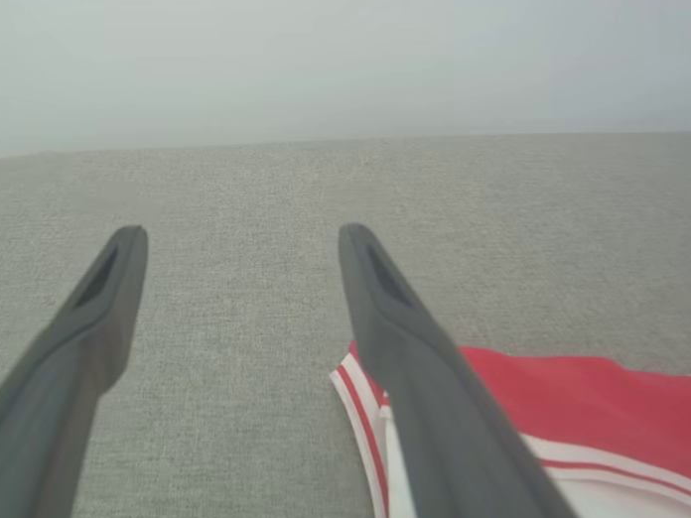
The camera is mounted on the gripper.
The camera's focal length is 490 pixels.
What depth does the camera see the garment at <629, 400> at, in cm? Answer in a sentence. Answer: Measured from the camera, the garment at <629, 400> is 23.3 cm away.
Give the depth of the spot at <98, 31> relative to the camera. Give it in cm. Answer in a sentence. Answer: The spot at <98, 31> has a depth from the camera of 47.8 cm.
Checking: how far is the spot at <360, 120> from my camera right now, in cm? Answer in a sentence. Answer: The depth of the spot at <360, 120> is 59.5 cm.
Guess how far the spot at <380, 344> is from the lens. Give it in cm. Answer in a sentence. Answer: The camera is separated from the spot at <380, 344> by 8.4 cm.
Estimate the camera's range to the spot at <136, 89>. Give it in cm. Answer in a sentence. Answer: The distance from the camera to the spot at <136, 89> comes out to 52.8 cm.
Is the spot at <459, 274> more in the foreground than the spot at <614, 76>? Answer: yep
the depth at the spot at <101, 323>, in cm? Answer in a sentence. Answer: The depth of the spot at <101, 323> is 7.5 cm.
